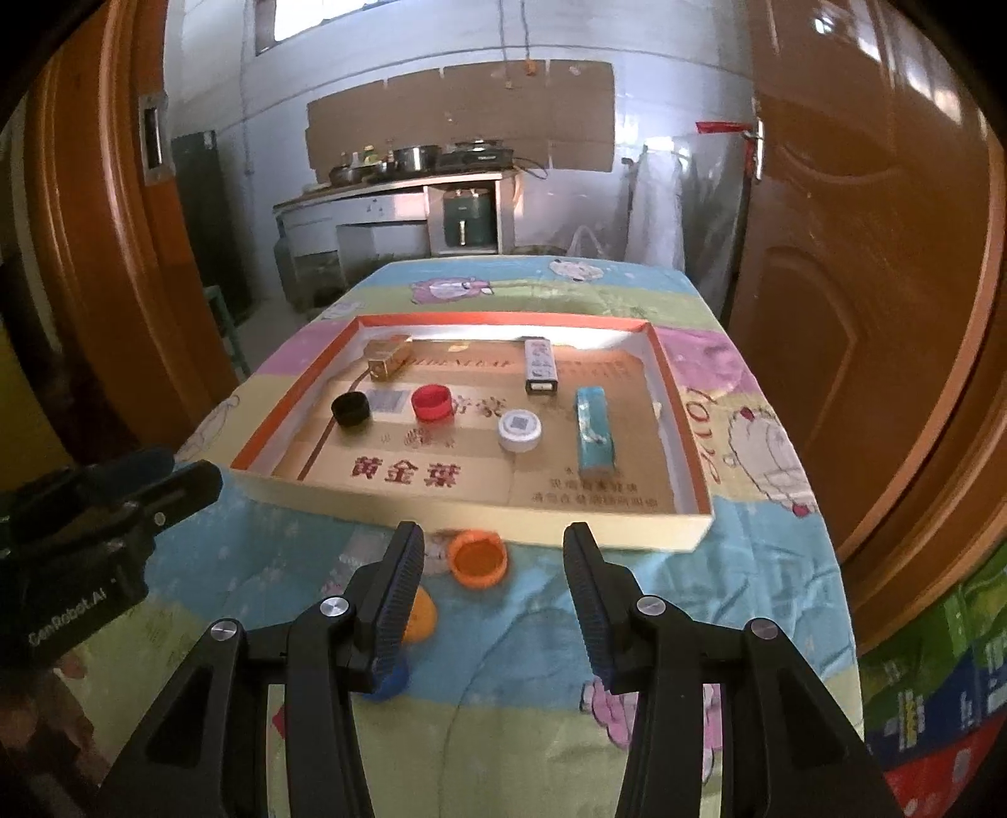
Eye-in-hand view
The orange cap at x=477, y=555 — how wide is it in reality?
Approximately 3 centimetres
camera to the orange cap at x=477, y=555 distance pls
Approximately 20 centimetres
